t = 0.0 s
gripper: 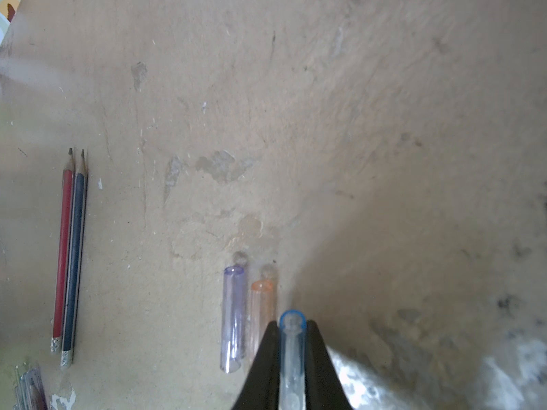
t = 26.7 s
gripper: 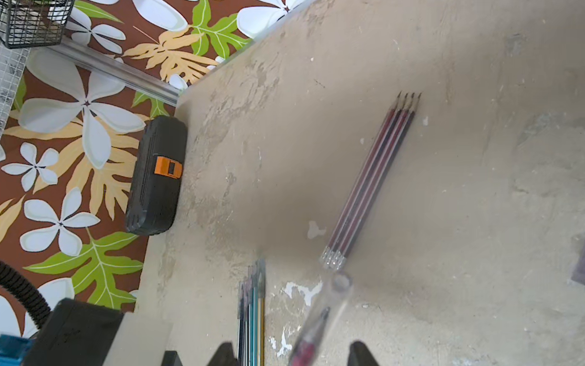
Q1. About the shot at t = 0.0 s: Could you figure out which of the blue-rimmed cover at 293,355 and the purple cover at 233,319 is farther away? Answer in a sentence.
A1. The purple cover is further.

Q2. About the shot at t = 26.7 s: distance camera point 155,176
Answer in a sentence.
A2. It's about 0.674 meters away.

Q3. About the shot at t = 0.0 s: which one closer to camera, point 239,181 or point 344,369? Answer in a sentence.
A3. Point 344,369 is nearer.

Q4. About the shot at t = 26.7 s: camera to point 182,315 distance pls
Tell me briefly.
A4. Around 0.571 meters.

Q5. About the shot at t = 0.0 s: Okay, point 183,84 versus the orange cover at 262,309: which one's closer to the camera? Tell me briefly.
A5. Going with the orange cover at 262,309.

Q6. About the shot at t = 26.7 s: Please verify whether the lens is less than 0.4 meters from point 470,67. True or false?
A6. true

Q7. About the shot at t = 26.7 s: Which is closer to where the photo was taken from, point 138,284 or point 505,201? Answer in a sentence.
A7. It looks like point 505,201 is nearer.

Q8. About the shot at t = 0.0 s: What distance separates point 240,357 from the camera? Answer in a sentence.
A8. I'd estimate 0.121 meters.

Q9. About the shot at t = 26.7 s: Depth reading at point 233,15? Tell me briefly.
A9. Approximately 0.598 meters.

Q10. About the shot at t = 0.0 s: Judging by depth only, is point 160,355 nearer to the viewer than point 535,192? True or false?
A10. false

